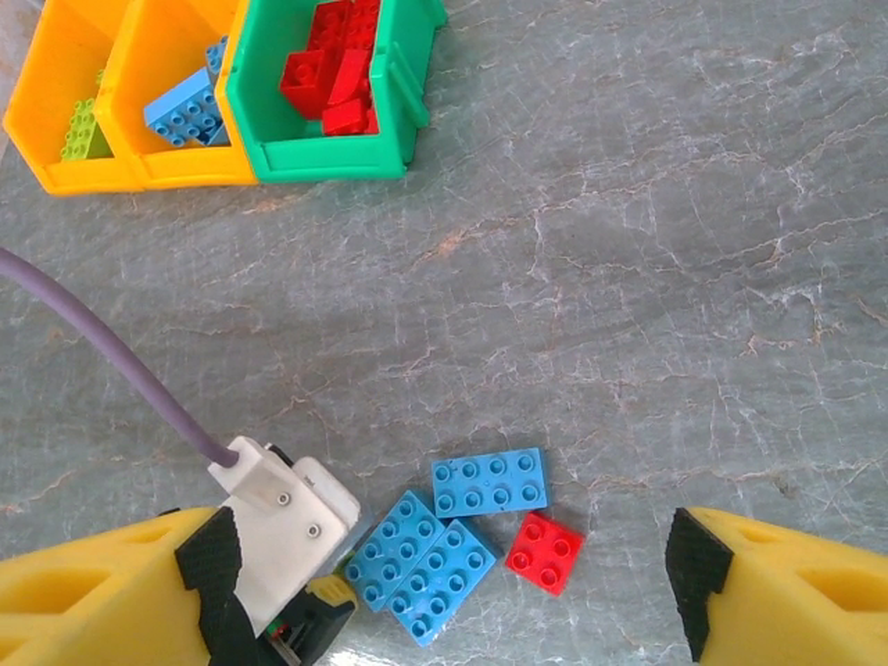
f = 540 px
Input: Where, left or right, would the green container at (287, 149) be in a top-bottom flipped copy of the picture?
a) right b) left
Output: b
Input: Relative to the green container at (287, 149), is steering to the left a move away from or toward it?
a) away from b) toward
Output: b
